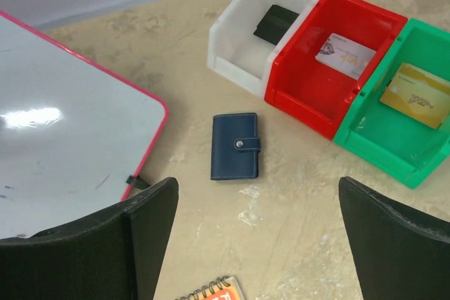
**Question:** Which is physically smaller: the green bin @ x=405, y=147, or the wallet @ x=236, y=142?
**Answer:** wallet

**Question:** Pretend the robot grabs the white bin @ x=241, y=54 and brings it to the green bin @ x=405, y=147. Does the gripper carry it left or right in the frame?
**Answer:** right

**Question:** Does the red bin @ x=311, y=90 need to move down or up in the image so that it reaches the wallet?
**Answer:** down

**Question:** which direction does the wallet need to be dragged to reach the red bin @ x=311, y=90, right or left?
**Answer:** right

